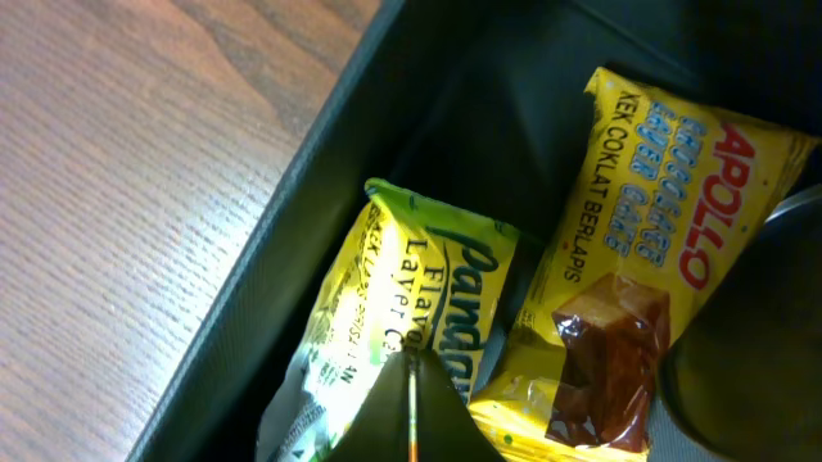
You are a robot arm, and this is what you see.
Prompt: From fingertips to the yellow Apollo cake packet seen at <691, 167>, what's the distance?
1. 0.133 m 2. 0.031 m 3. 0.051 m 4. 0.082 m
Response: 4

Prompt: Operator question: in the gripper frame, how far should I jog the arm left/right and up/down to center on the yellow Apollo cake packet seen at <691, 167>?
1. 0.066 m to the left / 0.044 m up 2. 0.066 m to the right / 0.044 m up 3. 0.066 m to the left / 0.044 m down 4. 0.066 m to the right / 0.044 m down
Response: 2

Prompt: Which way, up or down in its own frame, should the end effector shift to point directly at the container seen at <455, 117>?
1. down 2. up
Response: 2

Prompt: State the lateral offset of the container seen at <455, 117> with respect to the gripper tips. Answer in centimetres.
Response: 1.4 cm to the right

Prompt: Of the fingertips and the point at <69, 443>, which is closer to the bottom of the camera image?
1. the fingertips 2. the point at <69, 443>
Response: 2

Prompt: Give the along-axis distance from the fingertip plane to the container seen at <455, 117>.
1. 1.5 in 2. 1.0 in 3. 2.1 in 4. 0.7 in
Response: 3

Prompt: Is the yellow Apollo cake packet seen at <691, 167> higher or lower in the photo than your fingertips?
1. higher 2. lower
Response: 1

